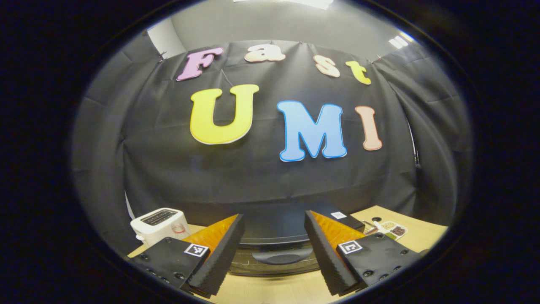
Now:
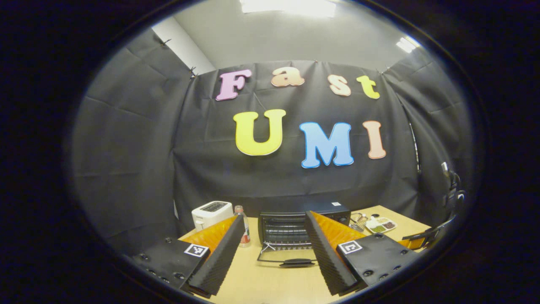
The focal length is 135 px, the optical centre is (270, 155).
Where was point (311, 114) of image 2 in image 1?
[292, 92]
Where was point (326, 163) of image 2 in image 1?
[313, 154]
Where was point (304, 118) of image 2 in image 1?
[283, 96]
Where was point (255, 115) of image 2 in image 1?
[219, 92]
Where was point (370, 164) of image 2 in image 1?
[365, 156]
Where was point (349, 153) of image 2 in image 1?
[341, 143]
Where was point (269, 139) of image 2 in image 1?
[234, 121]
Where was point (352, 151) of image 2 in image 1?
[345, 140]
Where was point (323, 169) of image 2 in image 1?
[309, 162]
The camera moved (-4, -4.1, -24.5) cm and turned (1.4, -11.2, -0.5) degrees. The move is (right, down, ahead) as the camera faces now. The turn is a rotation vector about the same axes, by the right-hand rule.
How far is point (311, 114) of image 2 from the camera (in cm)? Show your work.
Match in image 1: (292, 92)
Lens distortion: too large to triangulate
Estimated depth ≈ 85.7 cm
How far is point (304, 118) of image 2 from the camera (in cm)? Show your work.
Match in image 1: (283, 96)
Lens distortion: too large to triangulate
Estimated depth ≈ 85.7 cm
